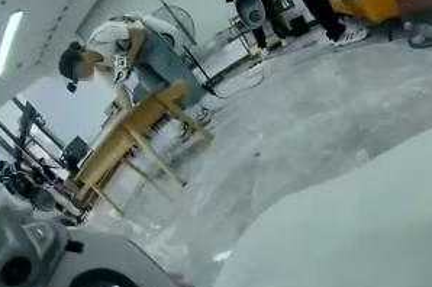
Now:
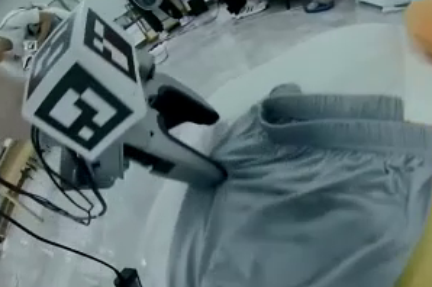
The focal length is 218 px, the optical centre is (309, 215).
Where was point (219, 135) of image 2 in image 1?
out of view
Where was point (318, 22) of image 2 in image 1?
[424, 63]
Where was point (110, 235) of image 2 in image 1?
[168, 268]
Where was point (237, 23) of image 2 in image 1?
[335, 52]
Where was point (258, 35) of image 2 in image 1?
[357, 72]
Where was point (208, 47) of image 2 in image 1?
[304, 74]
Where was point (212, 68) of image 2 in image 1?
[302, 105]
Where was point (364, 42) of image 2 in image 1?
out of view
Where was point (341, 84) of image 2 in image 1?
out of view
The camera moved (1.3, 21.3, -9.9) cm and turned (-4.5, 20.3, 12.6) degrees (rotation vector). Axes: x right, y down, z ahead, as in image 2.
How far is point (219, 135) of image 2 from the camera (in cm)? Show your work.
In image 1: out of view, so can't triangulate
Estimated depth ~ 26.4 cm
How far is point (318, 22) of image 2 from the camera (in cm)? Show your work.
In image 1: (424, 63)
Lens distortion: too large to triangulate
Estimated depth ~ 93.0 cm
